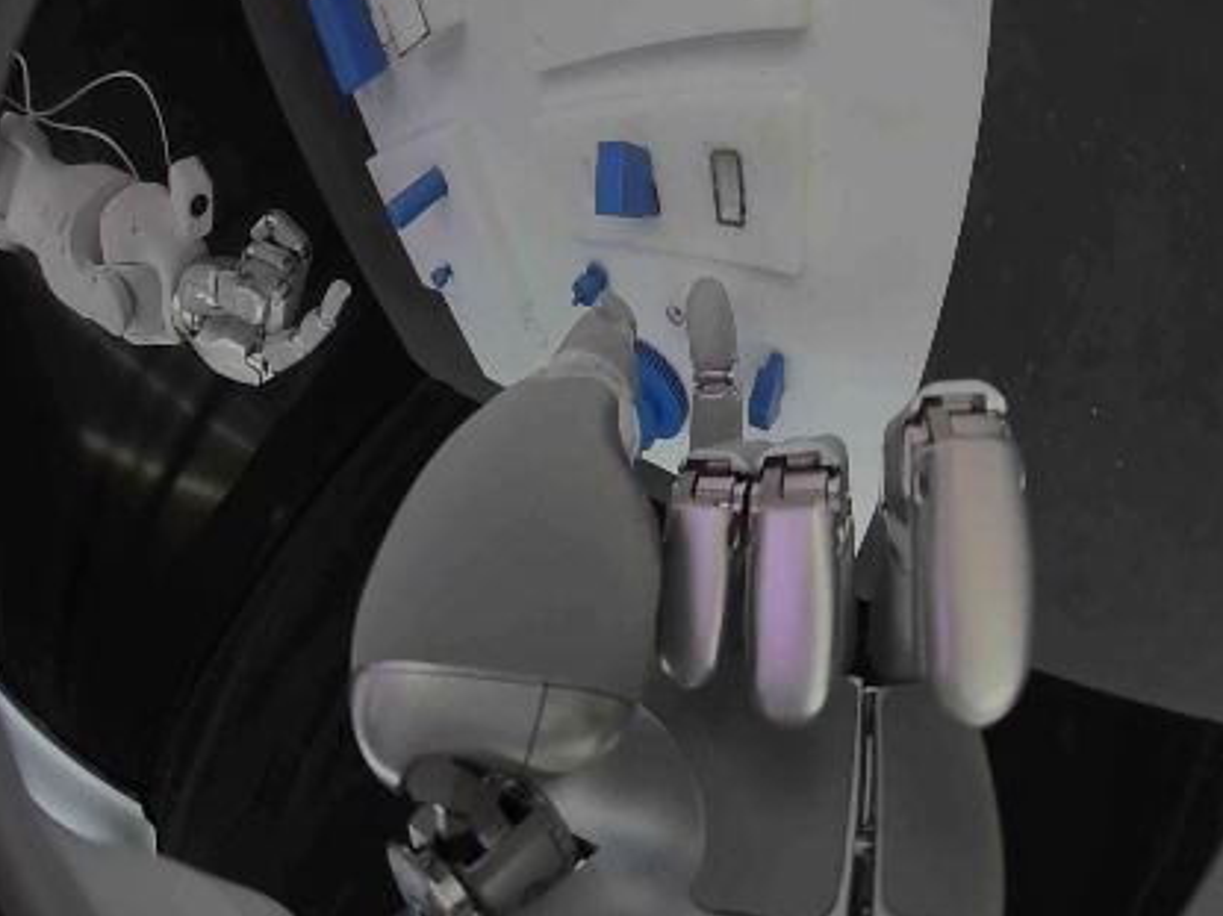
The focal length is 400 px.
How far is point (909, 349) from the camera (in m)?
0.130
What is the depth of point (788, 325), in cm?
15.9
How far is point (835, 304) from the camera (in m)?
0.140
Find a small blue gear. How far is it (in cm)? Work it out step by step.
Pixel: (664, 407)
Edge pixels: (663, 354), (663, 437)
Apparent size = 437 - 354 = 83 px
Real size ~ 4.6 cm
Distance from the camera = focal length * real size / apparent size = 400 * 4.6 / 83 = 22.2 cm
